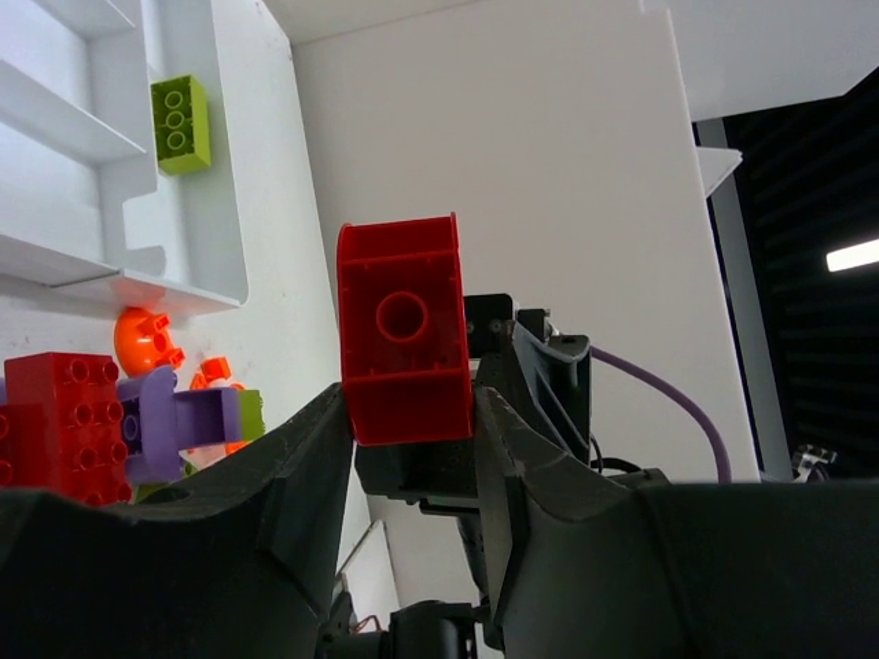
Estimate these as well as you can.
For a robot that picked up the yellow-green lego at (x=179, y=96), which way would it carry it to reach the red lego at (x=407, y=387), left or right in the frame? right
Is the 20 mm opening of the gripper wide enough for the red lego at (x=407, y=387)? nope
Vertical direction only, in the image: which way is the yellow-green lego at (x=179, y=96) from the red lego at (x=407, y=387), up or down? up
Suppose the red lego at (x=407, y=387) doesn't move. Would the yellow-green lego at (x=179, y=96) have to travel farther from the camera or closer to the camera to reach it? closer
